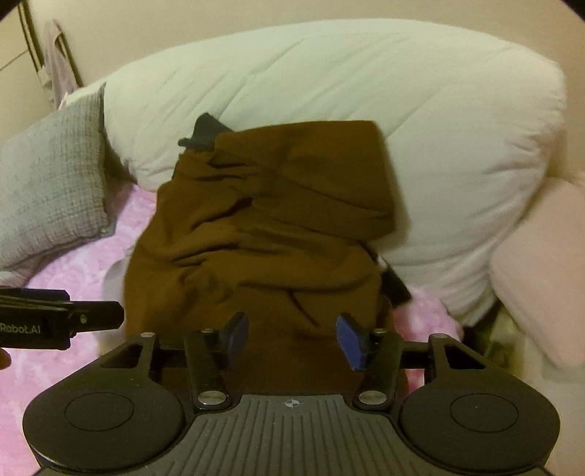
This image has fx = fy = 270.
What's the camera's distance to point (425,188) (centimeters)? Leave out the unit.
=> 23.0
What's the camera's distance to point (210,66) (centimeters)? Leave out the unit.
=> 29.3
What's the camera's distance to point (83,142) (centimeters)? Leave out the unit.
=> 50.2
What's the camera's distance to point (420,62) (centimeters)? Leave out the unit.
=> 17.4
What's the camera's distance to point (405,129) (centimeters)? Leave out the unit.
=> 20.7
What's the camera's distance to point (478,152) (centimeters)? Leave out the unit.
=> 19.2
